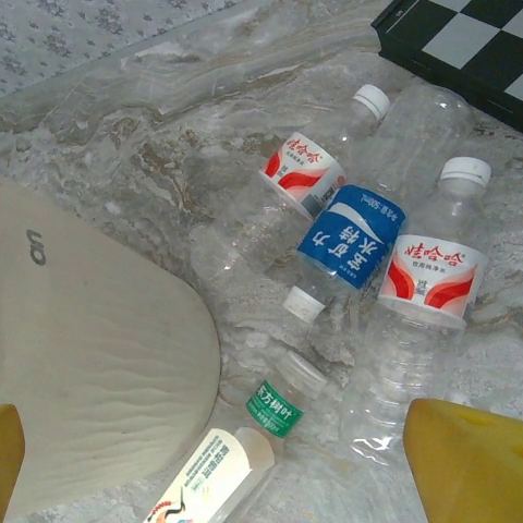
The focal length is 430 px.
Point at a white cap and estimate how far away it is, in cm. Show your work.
Pixel: (368, 95)
Edge pixels: (360, 88), (387, 111)
Span in the image = sqrt((387 - 360)^2 + (111 - 88)^2) = 35 px
True span ≈ 3.1 cm
Depth = focal length * true span / span in the image = 430 * 3.1 / 35 = 38.1 cm
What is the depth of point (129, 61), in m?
0.638
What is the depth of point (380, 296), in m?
0.306
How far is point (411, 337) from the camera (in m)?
0.338
